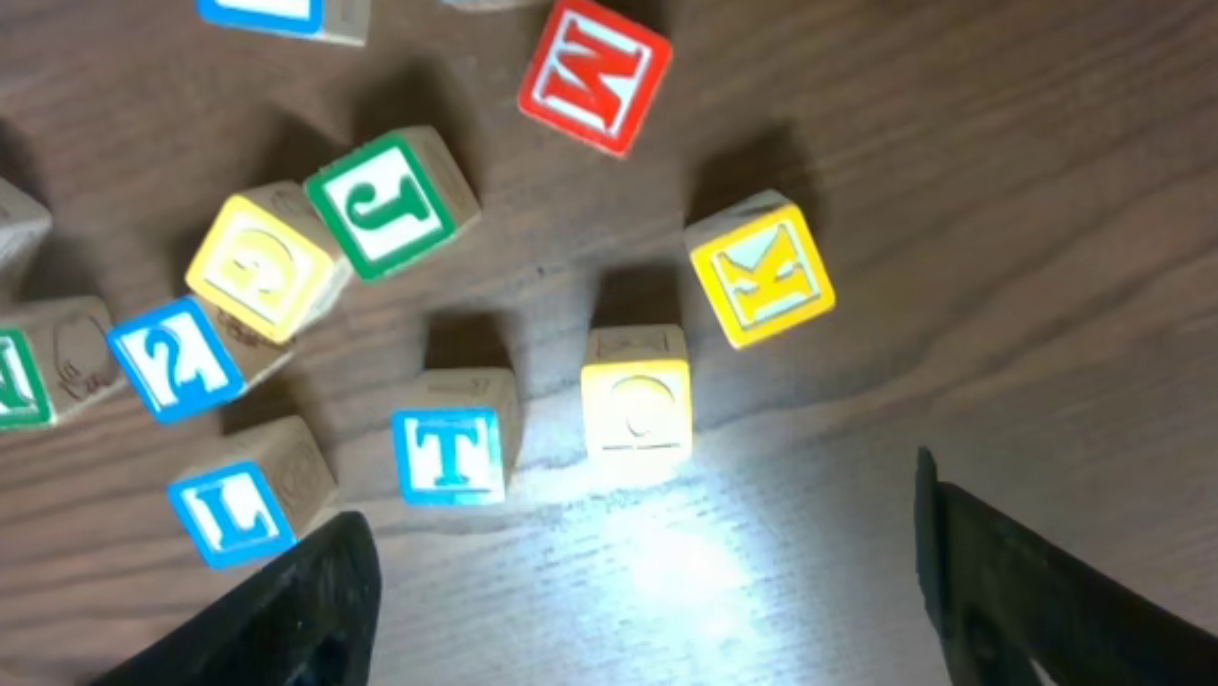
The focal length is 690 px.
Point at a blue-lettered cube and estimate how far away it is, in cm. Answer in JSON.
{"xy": [458, 425], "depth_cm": 19.2}
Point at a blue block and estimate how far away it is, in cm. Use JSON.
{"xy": [226, 508], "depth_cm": 20.1}
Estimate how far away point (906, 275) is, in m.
0.211
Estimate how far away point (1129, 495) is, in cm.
23.1
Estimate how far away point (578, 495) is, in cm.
23.3
